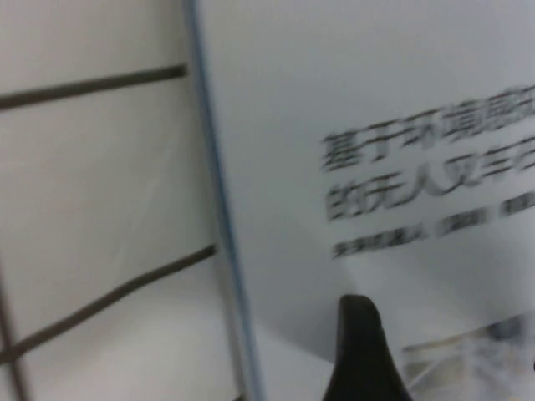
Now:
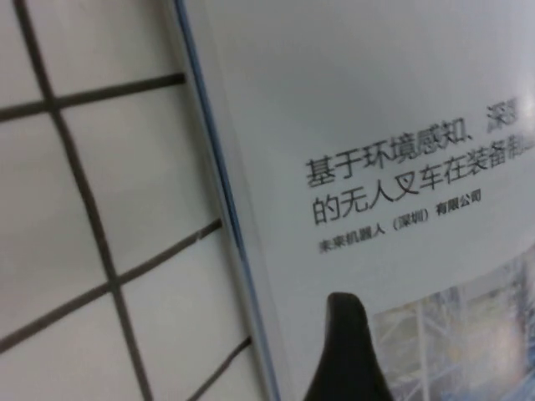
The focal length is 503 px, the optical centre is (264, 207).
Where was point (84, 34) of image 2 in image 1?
out of view
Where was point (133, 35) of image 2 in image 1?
out of view
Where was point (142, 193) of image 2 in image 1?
out of view
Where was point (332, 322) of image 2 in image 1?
on the gripper
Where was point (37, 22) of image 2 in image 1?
out of view
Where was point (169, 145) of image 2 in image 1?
out of view
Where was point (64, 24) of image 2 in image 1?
out of view
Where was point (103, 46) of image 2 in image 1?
out of view
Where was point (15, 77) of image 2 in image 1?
out of view
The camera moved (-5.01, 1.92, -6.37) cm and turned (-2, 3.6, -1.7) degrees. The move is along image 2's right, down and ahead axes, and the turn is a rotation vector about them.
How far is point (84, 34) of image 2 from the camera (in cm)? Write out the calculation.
Same point in image 1: out of view, so can't triangulate
Estimated depth ≈ 12.8 cm
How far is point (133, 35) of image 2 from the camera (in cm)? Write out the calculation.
Same point in image 1: out of view, so can't triangulate
Estimated depth ≈ 14.0 cm
